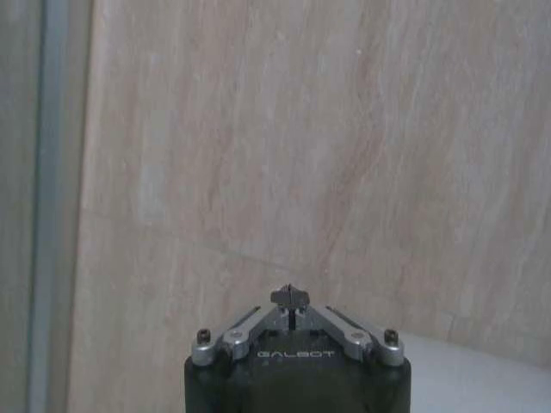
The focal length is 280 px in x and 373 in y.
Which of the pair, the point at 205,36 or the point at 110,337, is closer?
the point at 205,36

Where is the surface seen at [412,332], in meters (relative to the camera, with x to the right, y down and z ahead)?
(0.213, 0.147, 0.448)

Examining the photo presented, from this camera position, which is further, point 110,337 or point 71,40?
point 110,337

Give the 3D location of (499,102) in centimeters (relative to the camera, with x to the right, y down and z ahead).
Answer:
(31.7, -11.6, 40.2)

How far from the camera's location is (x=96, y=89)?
15.20 inches

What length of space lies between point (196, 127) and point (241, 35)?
0.371 feet

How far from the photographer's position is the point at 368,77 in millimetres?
393

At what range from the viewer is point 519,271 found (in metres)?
0.438

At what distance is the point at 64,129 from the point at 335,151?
36.2 centimetres

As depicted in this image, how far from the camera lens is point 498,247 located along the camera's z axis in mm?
432

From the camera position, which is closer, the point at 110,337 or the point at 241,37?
the point at 241,37

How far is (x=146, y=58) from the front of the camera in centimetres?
38.3

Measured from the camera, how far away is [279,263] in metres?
0.423

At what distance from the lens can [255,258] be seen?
0.420m

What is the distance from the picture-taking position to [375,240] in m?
0.425

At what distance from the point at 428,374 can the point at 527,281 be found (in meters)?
0.284

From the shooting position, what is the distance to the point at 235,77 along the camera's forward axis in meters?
0.389

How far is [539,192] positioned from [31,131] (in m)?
0.706

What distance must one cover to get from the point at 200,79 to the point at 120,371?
0.351 m

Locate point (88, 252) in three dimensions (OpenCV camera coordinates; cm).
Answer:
(-28.1, 4.7, 41.0)

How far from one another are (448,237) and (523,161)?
0.441 feet
